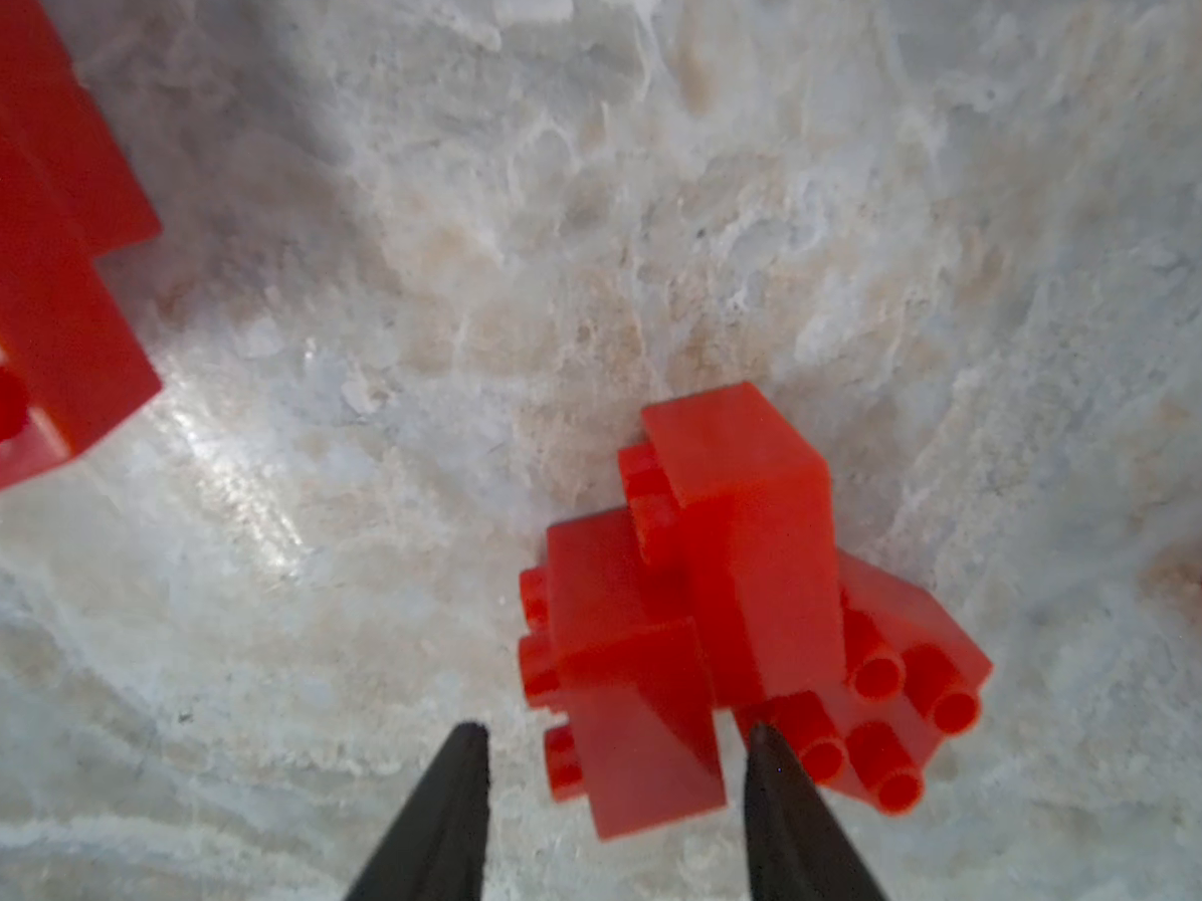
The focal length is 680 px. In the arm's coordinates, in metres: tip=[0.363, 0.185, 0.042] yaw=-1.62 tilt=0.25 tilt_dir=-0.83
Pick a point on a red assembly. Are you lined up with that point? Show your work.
Red assembly: at (700, 603)
Spot straight below the gripper: (634, 761)
Error right in the image ≈ 0.008 m
Error up in the image ≈ 0.024 m
Image right, in the arm's axes = (cos(yaw), sin(yaw)) = (cos(-1.62), sin(-1.62)) = (-0.049, -0.999)
Image up, in the arm's axes = (-sin(yaw), cos(yaw)) = (0.999, -0.049)
Move = error right * image right + error up * image up = 0.008 * (-0.049, -0.999) + 0.024 * (0.999, -0.049) = (0.024, -0.009) m
Target = tip + move = (0.363, 0.185) + (0.024, -0.009) = (0.387, 0.176) m
Distance to move = sqrt(0.024^2 + (-0.009)^2) = 0.026 m
Lined up (within 0.02 m)? 0.026 >= 0.02, so no
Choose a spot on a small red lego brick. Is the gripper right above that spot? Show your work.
Small red lego brick: at (727, 485)
Spot straight below the gripper: (634, 761)
Error right in the image ≈ 0.011 m
Error up in the image ≈ 0.041 m
Image right, in the arm's axes = (cos(yaw), sin(yaw)) = (cos(-1.62), sin(-1.62)) = (-0.049, -0.999)
Image up, in the arm's axes = (-sin(yaw), cos(yaw)) = (0.999, -0.049)
Move = error right * image right + error up * image up = 0.011 * (-0.049, -0.999) + 0.041 * (0.999, -0.049) = (0.040, -0.013) m
Target = tip + move = (0.363, 0.185) + (0.040, -0.013) = (0.403, 0.172) m
Distance to move = sqrt(0.040^2 + (-0.013)^2) = 0.042 m
Lined up (within 0.02 m)? 0.042 >= 0.02, so no
